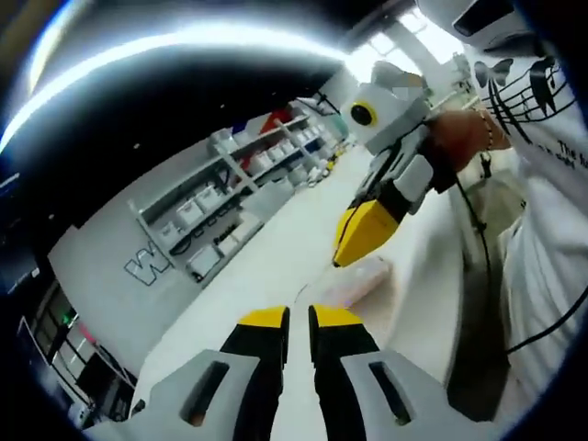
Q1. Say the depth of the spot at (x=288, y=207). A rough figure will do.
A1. It's about 125 centimetres away.

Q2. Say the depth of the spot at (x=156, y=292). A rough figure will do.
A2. It's about 209 centimetres away.

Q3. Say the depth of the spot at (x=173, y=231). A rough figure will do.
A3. It's about 215 centimetres away.

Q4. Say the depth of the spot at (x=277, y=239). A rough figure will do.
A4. It's about 71 centimetres away.

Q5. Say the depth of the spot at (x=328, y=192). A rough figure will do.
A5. It's about 75 centimetres away.

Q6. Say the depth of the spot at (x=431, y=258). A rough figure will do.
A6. It's about 15 centimetres away.

